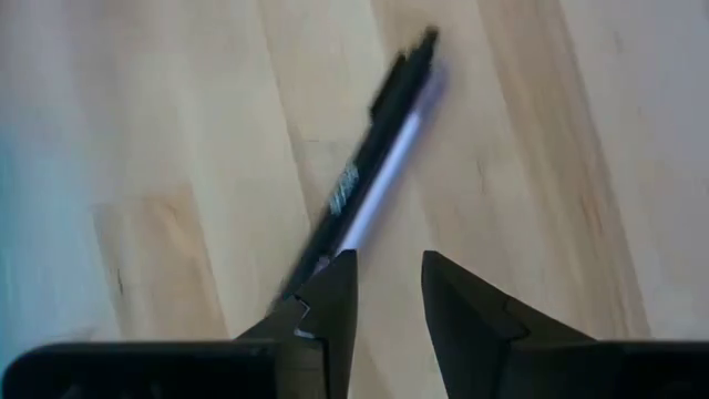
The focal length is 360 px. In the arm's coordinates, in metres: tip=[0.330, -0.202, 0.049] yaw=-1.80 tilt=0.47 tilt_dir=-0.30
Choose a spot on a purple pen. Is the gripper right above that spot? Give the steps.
Purple pen: at (387, 177)
Spot straight below the gripper: (379, 259)
Error right in the picture ≈ 0.003 m
Error up in the picture ≈ 0.032 m
Picture right, in the arm's axes = (cos(yaw), sin(yaw)) = (cos(-1.80), sin(-1.80)) = (-0.227, -0.974)
Picture up, in the arm's axes = (-sin(yaw), cos(yaw)) = (0.974, -0.227)
Move = error right * picture right + error up * picture up = 0.003 * (-0.227, -0.974) + 0.032 * (0.974, -0.227) = (0.030, -0.010) m
Target = tip + move = (0.330, -0.202) + (0.030, -0.010) = (0.360, -0.212) m
Length of the move = sqrt(0.030^2 + (-0.010)^2) = 0.032 m
Lined up (within 0.02 m)? 0.032 >= 0.02, so no
